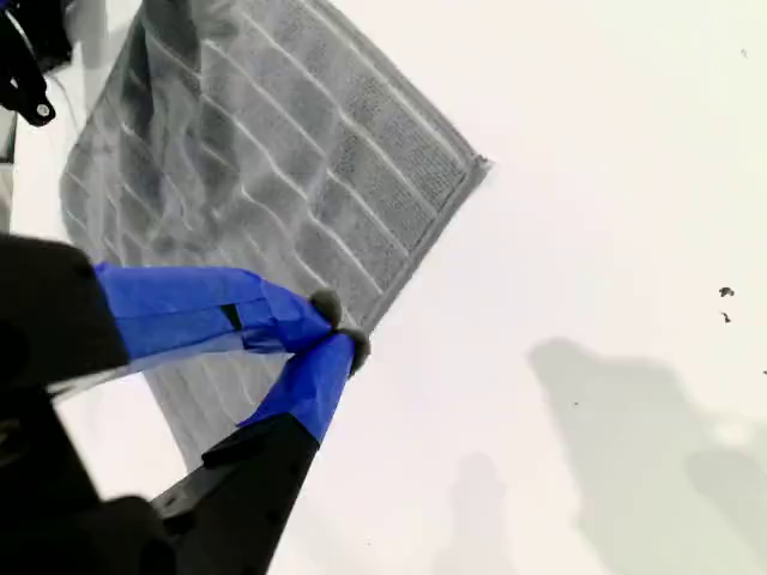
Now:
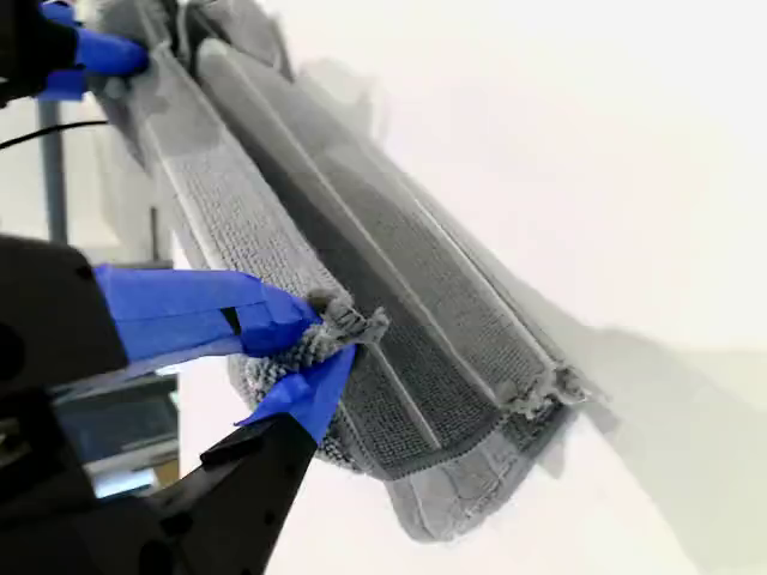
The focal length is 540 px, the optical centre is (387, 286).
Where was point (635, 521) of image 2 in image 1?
[412, 486]
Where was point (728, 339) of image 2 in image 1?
[473, 386]
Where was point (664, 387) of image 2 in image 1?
[438, 407]
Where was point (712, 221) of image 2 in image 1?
[475, 318]
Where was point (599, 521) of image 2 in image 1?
[392, 484]
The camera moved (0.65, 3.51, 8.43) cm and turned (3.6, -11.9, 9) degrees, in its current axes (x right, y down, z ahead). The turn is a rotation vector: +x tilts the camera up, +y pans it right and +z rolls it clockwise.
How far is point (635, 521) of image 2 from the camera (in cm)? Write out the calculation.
Same point in image 1: (412, 486)
Lens distortion: small
With the camera's turn undone = (412, 486) rotated by (-3.6, 11.9, -9) degrees = (565, 518)
Shift in x = 565 - 635 = -70 px
Pixels from centre = 565 - 387 = 178 px
Depth = (focal length * move right - pixels from centre * move ahead) / shift = (540 * 0.65 - 178 * 8.43) / (-70) = (351 - 1500.54) / (-70) = -1149.54 / (-70) = 16.4 cm
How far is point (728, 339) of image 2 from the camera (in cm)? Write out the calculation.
Same point in image 1: (473, 386)
Lens distortion: small
With the camera's turn undone = (473, 386) rotated by (-3.6, 11.9, -9) degrees = (614, 404)
Shift in x = 614 - 728 = -114 px
Pixels from centre = 614 - 387 = 227 px
Depth = (focal length * move right - pixels from centre * move ahead) / shift = (540 * 0.65 - 227 * 8.43) / (-114) = (351 - 1913.61) / (-114) = -1562.61 / (-114) = 13.7 cm
